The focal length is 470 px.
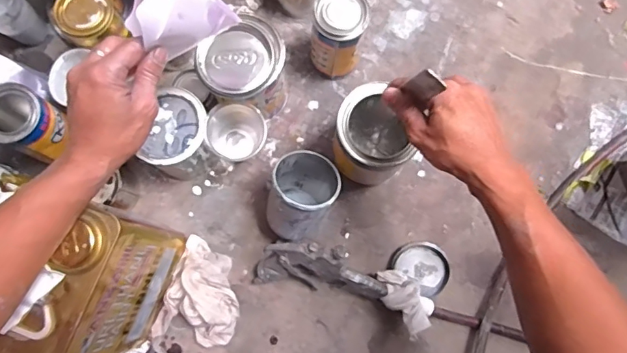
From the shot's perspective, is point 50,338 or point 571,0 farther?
point 571,0

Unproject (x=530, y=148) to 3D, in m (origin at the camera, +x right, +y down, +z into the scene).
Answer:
(0.327, -0.042, 0.711)

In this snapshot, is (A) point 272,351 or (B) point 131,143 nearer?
(B) point 131,143

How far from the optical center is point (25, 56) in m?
0.725

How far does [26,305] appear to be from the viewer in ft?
1.345

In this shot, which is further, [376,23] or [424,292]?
[376,23]

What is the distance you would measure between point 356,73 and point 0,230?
20.21 inches

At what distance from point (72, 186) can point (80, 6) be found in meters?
0.309

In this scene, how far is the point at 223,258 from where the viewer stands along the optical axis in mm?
663

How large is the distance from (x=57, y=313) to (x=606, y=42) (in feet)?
2.742

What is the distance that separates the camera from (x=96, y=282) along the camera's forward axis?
1.390 ft

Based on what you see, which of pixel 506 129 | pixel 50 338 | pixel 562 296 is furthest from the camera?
pixel 506 129

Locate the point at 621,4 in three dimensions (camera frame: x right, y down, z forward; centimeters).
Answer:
(49.4, -27.5, 75.6)

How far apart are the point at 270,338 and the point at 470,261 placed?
0.302 metres

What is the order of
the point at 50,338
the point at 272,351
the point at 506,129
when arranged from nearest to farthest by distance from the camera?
the point at 50,338, the point at 272,351, the point at 506,129

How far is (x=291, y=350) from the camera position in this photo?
0.649 m

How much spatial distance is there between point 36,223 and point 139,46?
0.171 meters

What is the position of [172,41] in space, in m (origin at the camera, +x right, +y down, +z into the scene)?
(-0.132, -0.126, 0.442)

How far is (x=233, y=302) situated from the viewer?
2.103 feet

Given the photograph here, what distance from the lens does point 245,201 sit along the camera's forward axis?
27.13 inches

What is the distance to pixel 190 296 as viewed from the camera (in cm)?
61.7

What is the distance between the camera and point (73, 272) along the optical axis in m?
0.421

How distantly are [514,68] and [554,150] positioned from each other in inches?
5.67
